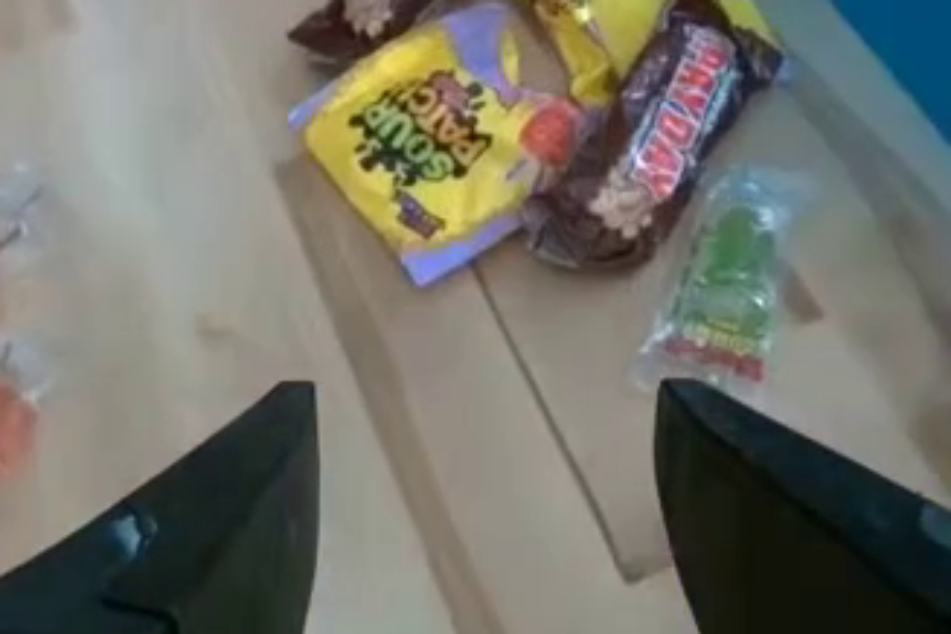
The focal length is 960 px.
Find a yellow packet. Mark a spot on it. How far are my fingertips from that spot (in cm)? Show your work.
Where the fingertips would meet: pixel (515, 434), depth ~ 10.9 cm
Yellow packet: pixel (437, 143), depth ~ 28.3 cm
Ahead = object depth - fingertip depth = 28.3 - 10.9 = 17.4 cm
Right of the fingertips ~ -0.6 cm
Down from the fingertips ~ -5.6 cm
Straight-line distance = sqrt(ahead**2 + right**2 + down**2) = sqrt(17.4**2 + (-0.6)**2 + (-5.6)**2) = 18.3 cm
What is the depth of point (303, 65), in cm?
31.6
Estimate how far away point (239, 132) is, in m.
0.30
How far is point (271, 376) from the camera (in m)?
0.27
